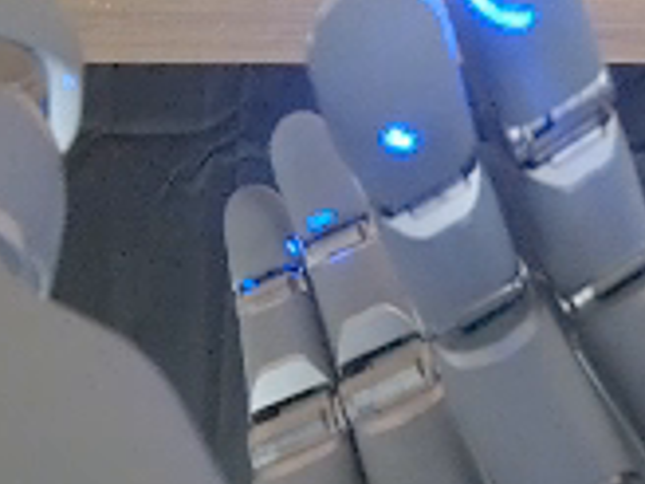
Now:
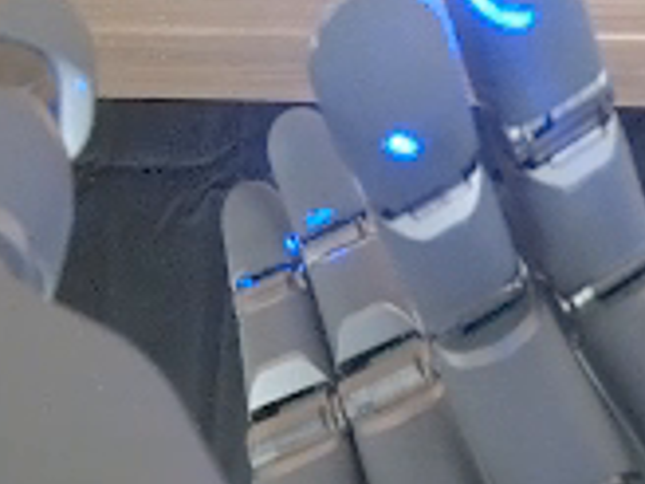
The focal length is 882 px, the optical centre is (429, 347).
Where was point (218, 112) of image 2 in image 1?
[217, 76]
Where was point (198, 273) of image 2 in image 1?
[199, 242]
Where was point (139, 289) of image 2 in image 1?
[138, 255]
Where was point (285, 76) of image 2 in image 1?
[285, 38]
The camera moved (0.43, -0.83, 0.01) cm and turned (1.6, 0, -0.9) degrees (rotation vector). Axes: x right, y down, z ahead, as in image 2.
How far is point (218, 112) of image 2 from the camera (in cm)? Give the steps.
In image 1: (217, 76)
Lens distortion: small, but non-square pixels can throw off triangulation
Depth by eye: about 69.0 cm
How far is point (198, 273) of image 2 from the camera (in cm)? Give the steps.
In image 1: (199, 242)
Lens distortion: small, but non-square pixels can throw off triangulation
Depth by eye: about 69.6 cm
